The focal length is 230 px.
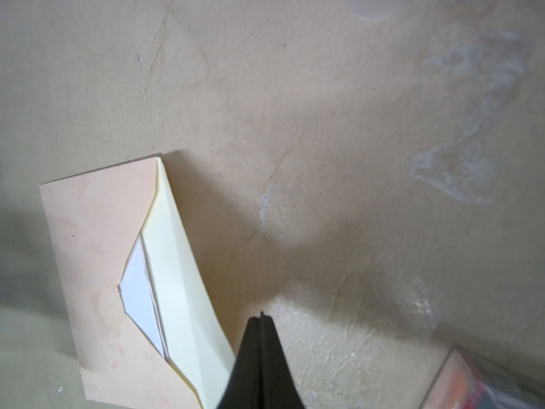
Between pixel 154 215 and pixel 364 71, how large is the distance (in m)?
0.13

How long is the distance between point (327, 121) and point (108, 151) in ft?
0.44

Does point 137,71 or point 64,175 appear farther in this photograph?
point 64,175

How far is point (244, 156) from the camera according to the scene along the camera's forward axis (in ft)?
0.39

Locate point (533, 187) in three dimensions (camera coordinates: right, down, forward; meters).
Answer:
(0.096, -0.006, 0.091)

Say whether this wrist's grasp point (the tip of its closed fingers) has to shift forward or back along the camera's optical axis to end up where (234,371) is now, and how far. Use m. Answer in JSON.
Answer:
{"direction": "back", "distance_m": 0.028}

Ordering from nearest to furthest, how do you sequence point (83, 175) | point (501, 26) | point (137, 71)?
point (501, 26) < point (137, 71) < point (83, 175)

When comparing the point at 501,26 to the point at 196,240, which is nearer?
the point at 501,26

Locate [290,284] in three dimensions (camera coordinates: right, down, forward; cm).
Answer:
(0.9, 3.9, 12.1)

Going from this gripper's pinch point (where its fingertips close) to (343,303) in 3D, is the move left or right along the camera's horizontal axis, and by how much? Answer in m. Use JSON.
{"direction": "right", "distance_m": 0.040}

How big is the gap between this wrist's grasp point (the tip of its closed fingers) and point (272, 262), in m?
0.03

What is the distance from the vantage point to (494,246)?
0.10 meters

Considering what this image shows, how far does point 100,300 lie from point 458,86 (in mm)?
231

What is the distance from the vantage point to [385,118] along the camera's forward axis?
0.326ft

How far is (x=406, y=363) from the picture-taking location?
111 mm

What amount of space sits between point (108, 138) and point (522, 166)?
0.20 metres

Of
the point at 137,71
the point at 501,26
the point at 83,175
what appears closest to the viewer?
the point at 501,26

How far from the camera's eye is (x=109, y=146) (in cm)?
13.9

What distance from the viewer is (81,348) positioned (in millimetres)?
172

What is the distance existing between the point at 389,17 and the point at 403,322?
0.400ft

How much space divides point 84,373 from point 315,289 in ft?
0.65

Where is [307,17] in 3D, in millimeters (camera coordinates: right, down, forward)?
(15, -77, 101)

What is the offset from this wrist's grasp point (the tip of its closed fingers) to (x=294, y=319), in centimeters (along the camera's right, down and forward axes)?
(1.8, 0.7, 2.8)

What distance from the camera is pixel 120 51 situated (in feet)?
0.42

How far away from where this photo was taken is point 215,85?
11.6 centimetres

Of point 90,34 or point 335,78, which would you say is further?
point 90,34

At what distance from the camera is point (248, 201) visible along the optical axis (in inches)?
4.73
